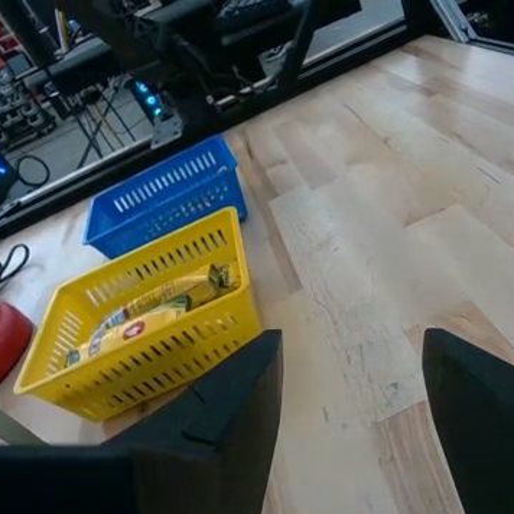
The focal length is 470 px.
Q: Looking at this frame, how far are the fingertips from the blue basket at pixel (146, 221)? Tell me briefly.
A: Something like 347 millimeters.
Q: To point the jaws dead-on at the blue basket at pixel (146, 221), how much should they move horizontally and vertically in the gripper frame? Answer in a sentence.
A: In the end effector's frame, pointing the fingers straight at the blue basket at pixel (146, 221) calls for a shift of 159 millimeters to the left and 50 millimeters down.
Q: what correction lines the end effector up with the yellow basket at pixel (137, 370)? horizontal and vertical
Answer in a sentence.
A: Shift it 119 millimeters to the left and 104 millimeters down.
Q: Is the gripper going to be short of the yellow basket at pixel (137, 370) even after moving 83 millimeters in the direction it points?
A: Yep
